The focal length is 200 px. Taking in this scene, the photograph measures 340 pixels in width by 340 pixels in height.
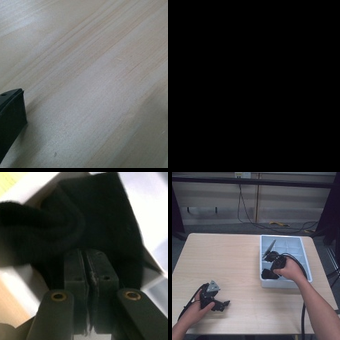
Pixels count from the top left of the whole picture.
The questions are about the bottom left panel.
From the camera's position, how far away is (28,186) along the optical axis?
8.6 cm

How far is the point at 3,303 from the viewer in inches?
7.15

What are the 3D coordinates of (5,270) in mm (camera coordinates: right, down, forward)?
(-37, 7, 90)

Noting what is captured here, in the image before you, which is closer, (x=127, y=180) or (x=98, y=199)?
(x=98, y=199)

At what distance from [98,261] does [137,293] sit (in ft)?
0.080

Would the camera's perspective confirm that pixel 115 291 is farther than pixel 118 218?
No

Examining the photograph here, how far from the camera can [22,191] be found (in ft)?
0.283

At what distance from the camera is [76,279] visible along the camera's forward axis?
7.6cm

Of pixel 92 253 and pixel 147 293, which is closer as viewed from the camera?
pixel 92 253

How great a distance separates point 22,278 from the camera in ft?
0.303

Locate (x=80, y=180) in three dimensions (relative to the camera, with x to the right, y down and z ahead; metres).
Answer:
(-0.002, -0.040, 0.105)

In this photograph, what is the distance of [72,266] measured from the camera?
0.086m

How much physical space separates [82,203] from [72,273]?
0.041 m

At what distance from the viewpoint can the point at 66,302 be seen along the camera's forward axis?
0.213 feet

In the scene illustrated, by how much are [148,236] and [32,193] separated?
110 millimetres

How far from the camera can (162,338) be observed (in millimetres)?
52

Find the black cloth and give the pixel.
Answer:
(55, 230)

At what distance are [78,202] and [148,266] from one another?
4.9 centimetres
